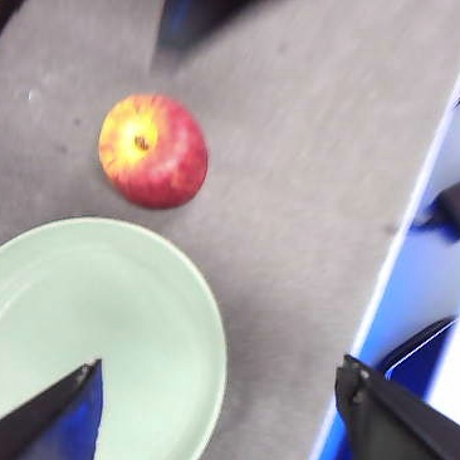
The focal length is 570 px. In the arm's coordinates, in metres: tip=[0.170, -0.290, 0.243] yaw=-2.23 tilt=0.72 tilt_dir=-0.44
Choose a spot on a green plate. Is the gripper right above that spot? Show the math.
Green plate: at (79, 290)
Going straight down, the gripper lands at: (296, 431)
Gap right in the image ≈ -0.144 m
Gap up in the image ≈ 0.096 m
Image right, in the arm's axes = (cos(yaw), sin(yaw)) = (cos(-2.23), sin(-2.23)) = (-0.612, -0.790)
Image up, in the arm's axes = (-sin(yaw), cos(yaw)) = (0.790, -0.612)
Move = gap right × image right + gap up × image up = -0.144 × (-0.612, -0.790) + 0.096 × (0.790, -0.612) = (0.164, 0.055) m
New position = tip + move = (0.170, -0.290) + (0.164, 0.055) = (0.334, -0.235) m
Length of the move = √(0.164² + 0.055²) = 0.173 m
Lined up (within 0.02 m)? 0.173 ≥ 0.02, so no
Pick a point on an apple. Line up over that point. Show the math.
Apple: at (152, 150)
Going straight down, the gripper lands at: (296, 431)
Gap right in the image ≈ -0.075 m
Gap up in the image ≈ 0.167 m
Image right, in the arm's axes = (cos(yaw), sin(yaw)) = (cos(-2.23), sin(-2.23)) = (-0.612, -0.790)
Image up, in the arm's axes = (-sin(yaw), cos(yaw)) = (0.790, -0.612)
Move = gap right × image right + gap up × image up = -0.075 × (-0.612, -0.790) + 0.167 × (0.790, -0.612) = (0.178, -0.043) m
New position = tip + move = (0.170, -0.290) + (0.178, -0.043) = (0.348, -0.333) m
Length of the move = √(0.178² + (-0.043)²) = 0.183 m
Lined up already (within 0.02 m)? 0.183 ≥ 0.02, so no
